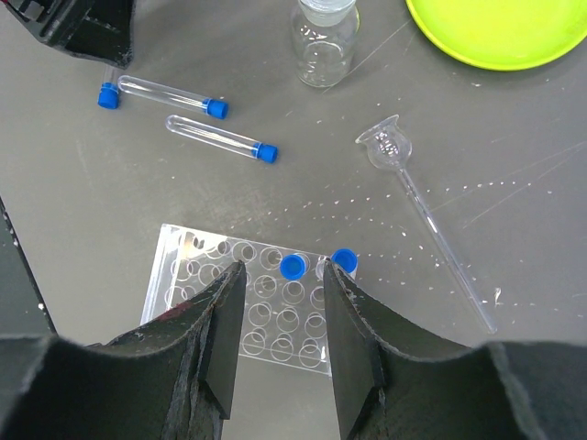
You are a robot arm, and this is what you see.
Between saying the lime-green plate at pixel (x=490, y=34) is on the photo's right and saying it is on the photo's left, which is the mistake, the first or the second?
the second

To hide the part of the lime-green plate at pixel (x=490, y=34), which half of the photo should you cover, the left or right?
right

